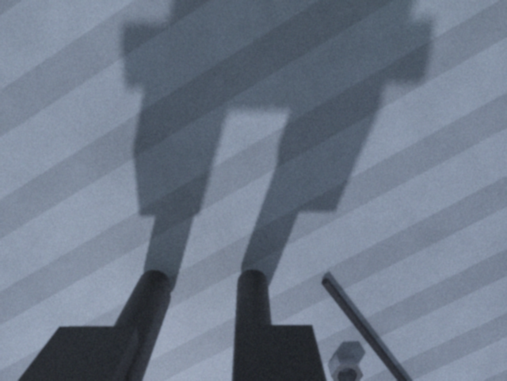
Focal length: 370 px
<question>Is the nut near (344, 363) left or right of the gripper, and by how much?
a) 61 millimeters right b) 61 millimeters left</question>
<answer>a</answer>
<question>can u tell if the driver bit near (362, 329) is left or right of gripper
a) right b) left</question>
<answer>a</answer>
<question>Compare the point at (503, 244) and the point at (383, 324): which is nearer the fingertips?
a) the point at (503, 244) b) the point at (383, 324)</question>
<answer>b</answer>
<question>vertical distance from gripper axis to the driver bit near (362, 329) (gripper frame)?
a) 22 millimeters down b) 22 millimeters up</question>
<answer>a</answer>
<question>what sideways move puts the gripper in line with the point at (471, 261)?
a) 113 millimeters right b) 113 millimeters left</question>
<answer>a</answer>
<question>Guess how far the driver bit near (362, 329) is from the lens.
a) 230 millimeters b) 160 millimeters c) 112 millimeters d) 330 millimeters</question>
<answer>b</answer>
